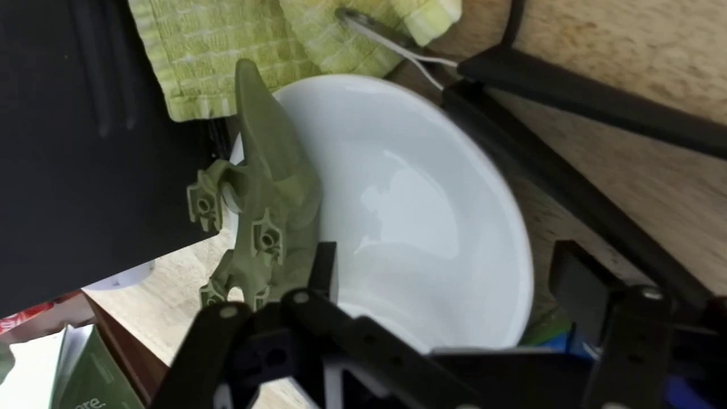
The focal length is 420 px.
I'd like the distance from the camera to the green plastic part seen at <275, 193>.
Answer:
0.184 m
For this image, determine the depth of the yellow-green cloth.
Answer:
0.174 m
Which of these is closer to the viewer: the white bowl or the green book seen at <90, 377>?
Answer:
the white bowl
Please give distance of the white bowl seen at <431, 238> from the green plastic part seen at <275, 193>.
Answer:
0.075 m
